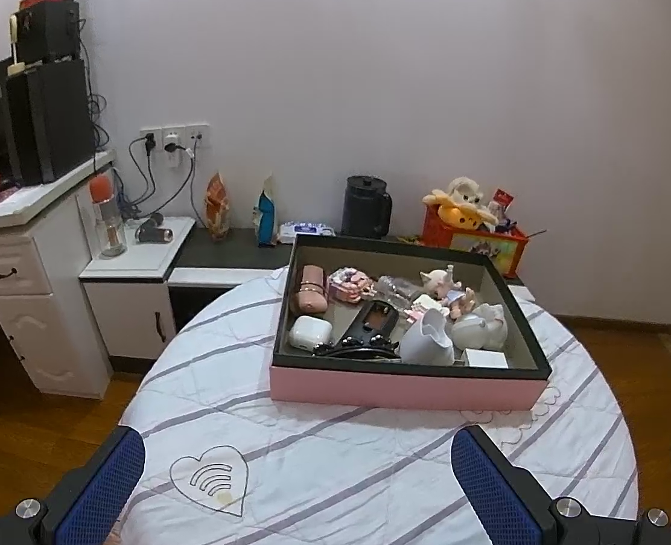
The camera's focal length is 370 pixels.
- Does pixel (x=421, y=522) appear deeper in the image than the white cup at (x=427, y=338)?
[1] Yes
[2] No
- [2]
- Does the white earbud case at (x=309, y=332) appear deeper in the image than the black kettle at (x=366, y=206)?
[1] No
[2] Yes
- [1]
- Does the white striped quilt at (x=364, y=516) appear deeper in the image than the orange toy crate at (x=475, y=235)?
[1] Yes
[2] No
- [2]
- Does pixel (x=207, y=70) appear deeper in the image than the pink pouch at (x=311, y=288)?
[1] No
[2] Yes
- [2]
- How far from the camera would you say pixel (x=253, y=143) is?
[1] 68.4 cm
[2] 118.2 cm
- [2]
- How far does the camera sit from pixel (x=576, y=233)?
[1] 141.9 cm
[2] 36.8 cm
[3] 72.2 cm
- [1]
